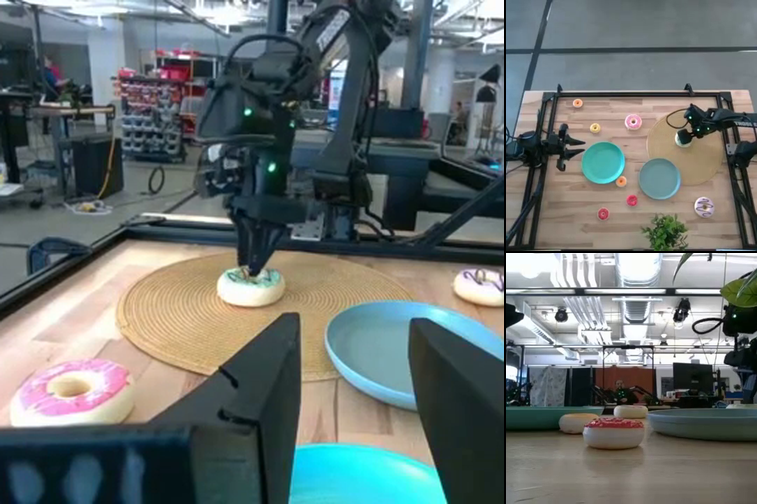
lateral move to align with the donut @ <252, 289> (inches; count right as positive): -3.6
the donut @ <252, 289> z-depth (inches): 21.3
